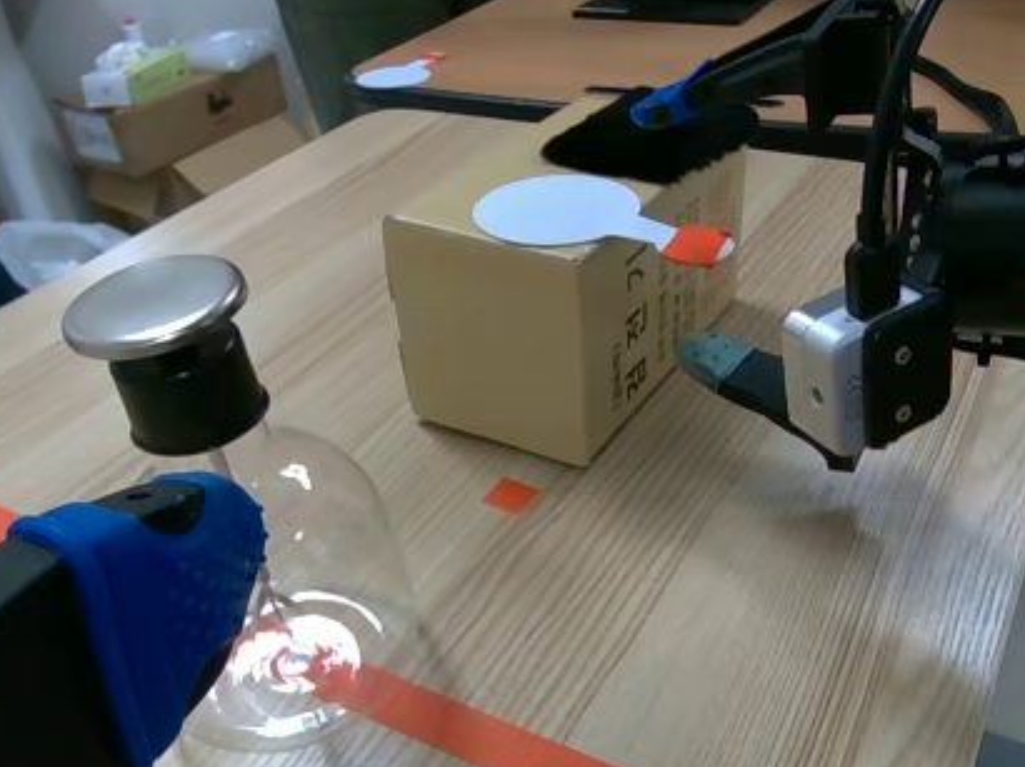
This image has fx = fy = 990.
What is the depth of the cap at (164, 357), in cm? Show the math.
True span ≈ 5.5 cm
Edge pixels: (146, 263), (183, 454)
Span in pixels = √((183 - 146)² + (454 - 263)²) = 195 px
Depth = focal length · true span / span in pixels = 990 · 5.5 / 195 = 27.9 cm
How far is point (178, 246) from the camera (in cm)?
65.2
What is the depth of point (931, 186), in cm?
30.4
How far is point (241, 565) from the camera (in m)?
0.106
